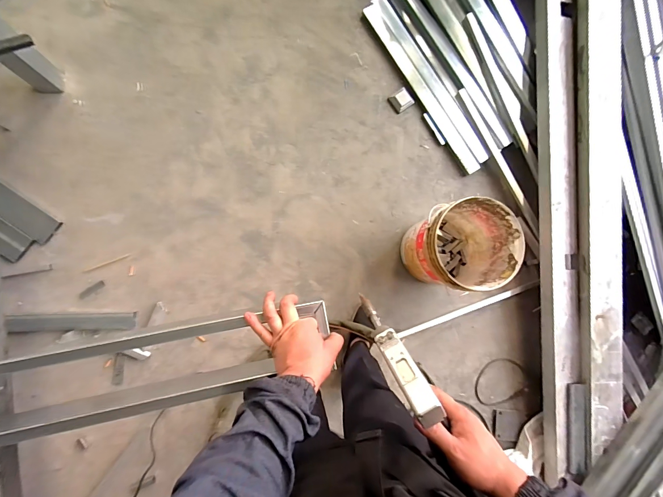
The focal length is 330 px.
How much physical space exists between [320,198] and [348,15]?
2.696 ft

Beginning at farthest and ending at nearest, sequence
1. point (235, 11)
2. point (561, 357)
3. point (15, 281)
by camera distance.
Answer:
point (235, 11), point (561, 357), point (15, 281)

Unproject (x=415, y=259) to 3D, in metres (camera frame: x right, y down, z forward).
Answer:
(0.310, 0.041, 1.215)

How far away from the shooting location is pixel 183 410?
3.919 feet

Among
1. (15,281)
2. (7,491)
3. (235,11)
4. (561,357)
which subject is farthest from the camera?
(235,11)

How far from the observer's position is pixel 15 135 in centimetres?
119.0

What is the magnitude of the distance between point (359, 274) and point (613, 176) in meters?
1.057

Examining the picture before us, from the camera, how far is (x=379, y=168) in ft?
4.565

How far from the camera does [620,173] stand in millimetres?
1304

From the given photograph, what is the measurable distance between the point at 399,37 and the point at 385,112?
36.0 cm

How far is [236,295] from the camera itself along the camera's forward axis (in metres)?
1.228

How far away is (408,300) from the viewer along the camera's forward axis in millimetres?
1348

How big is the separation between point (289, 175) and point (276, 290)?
18.19 inches

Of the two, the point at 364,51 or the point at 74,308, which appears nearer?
the point at 74,308

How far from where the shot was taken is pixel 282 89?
1.351 meters

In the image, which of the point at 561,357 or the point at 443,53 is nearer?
the point at 561,357

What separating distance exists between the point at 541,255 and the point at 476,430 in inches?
45.45

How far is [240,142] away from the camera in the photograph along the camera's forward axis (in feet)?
4.334

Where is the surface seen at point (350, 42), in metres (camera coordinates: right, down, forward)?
(0.082, -0.889, 1.430)

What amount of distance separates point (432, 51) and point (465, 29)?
0.147 metres

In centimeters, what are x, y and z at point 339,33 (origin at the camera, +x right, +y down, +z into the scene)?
(3.7, -97.6, 149.8)

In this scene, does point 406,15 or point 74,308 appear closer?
point 74,308

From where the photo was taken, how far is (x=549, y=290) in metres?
1.314
